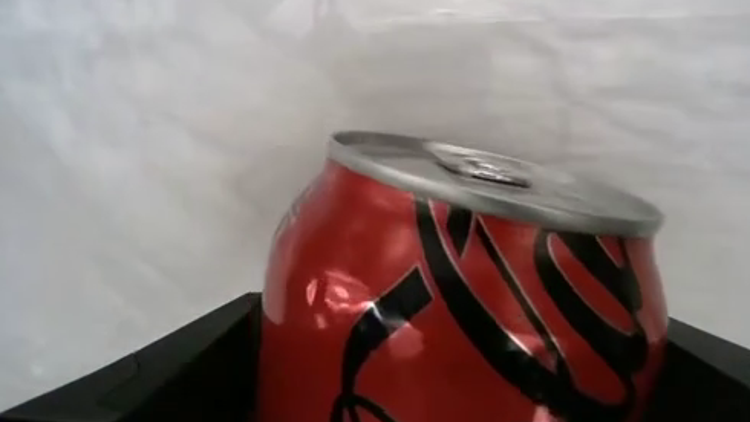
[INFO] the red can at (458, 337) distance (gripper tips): 1.5 inches
